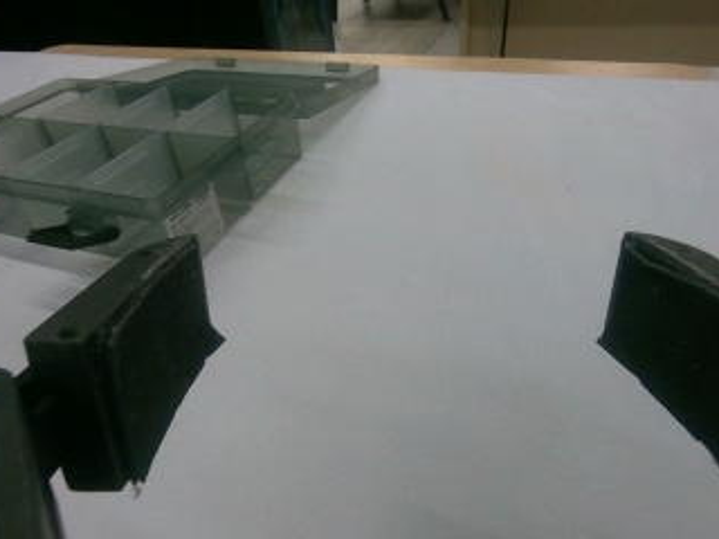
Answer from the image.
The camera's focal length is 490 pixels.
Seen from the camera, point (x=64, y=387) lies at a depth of 7 cm.
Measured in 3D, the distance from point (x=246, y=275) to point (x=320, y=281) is 4 cm.
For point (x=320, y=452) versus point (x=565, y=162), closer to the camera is point (x=320, y=452).
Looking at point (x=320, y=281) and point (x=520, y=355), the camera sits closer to point (x=520, y=355).
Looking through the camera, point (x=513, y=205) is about 26 cm away.
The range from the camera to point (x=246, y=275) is 23 cm.
